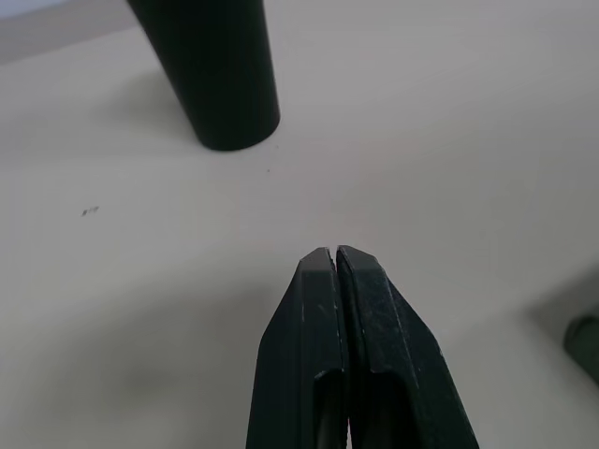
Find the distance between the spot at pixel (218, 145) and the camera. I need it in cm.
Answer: 24.2
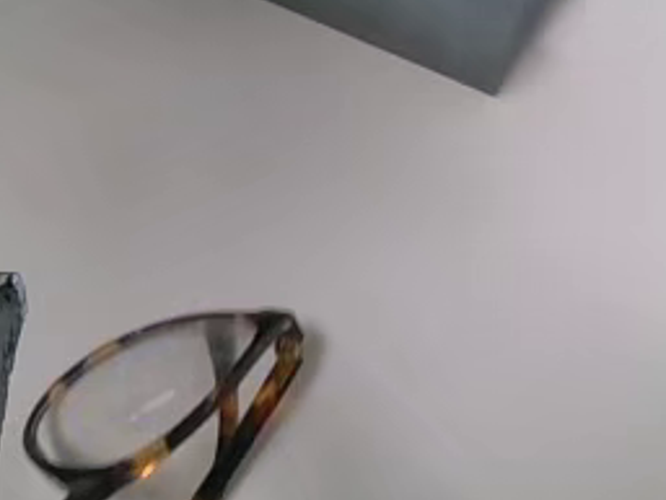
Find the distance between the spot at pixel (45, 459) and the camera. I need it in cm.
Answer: 20.6
